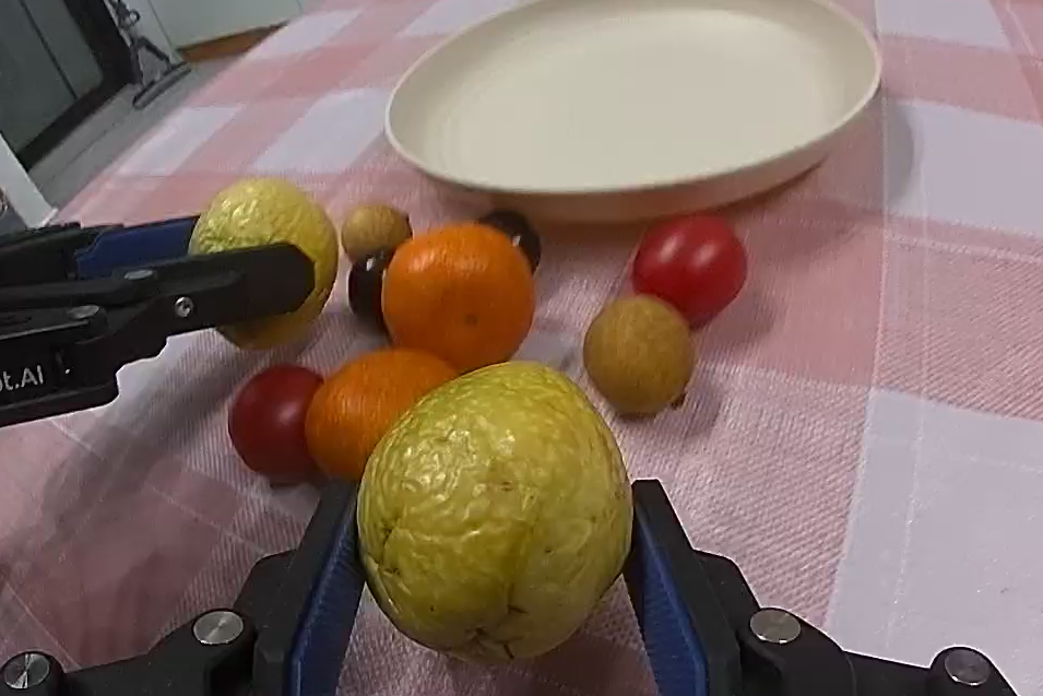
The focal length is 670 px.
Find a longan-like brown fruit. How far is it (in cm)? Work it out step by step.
Pixel: (640, 354)
Endpoints: (609, 303), (670, 404)
Size in pixels = sqrt((670 - 609)^2 + (404 - 303)^2) = 118 px
Actual size: about 2.7 cm
Distance from the camera = focal length * actual size / size in pixels = 670 * 2.7 / 118 = 15.3 cm
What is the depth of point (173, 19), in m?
2.043
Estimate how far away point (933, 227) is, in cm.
17.4
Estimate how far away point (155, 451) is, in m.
0.202
